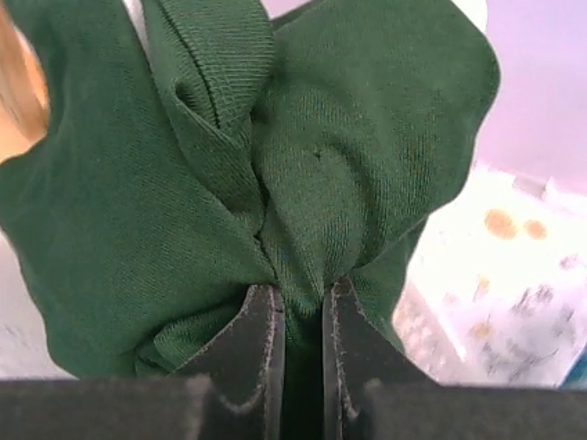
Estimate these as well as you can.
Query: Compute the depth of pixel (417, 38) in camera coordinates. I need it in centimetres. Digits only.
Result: 13.4
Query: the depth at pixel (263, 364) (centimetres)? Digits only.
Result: 8.5
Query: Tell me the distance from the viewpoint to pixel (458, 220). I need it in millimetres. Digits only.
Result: 499
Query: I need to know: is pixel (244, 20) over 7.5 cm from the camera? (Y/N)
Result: Y
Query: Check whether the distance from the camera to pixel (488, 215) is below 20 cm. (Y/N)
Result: N
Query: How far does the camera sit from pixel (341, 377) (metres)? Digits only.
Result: 0.078
